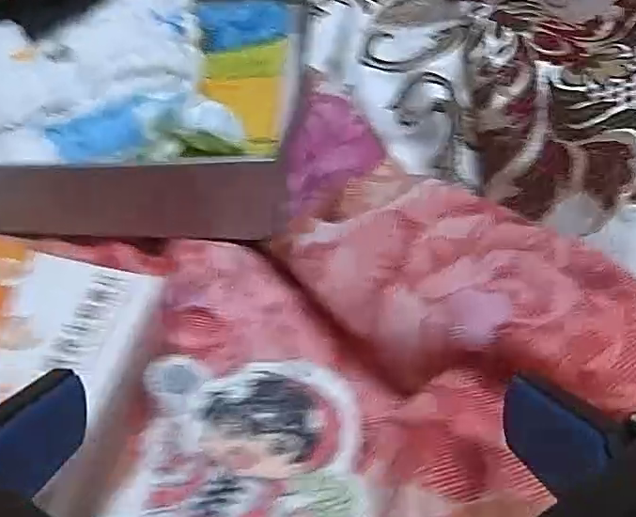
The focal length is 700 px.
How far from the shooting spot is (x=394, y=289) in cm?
22.4

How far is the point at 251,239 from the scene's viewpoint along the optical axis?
278 mm

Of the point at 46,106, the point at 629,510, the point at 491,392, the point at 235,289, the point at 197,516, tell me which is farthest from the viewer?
the point at 46,106

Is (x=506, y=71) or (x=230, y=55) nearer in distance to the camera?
(x=506, y=71)

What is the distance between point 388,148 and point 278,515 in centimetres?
19.7

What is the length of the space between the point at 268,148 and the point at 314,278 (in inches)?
3.77

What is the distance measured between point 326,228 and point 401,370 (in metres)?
0.073

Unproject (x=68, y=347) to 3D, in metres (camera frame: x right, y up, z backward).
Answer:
(-0.073, -0.027, -0.194)

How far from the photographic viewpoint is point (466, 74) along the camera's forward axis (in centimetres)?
30.8

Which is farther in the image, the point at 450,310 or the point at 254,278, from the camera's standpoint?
the point at 254,278

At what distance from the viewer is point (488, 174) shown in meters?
0.268

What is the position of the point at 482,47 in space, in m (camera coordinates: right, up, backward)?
(0.073, 0.093, -0.293)

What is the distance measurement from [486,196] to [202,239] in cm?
11.4

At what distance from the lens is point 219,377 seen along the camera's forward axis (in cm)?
20.6

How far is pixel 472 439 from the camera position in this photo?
7.06 inches

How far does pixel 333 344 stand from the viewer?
0.246m

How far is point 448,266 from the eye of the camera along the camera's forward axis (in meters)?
0.222

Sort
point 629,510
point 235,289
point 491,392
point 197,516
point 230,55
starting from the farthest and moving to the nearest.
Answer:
1. point 230,55
2. point 235,289
3. point 491,392
4. point 197,516
5. point 629,510

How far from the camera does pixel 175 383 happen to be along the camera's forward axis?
20.3cm

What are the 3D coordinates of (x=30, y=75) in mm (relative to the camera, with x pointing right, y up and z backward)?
(-135, 85, -300)

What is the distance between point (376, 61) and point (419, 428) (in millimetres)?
235

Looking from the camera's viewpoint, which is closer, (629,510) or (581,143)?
(629,510)

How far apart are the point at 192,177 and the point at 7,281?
0.279 ft
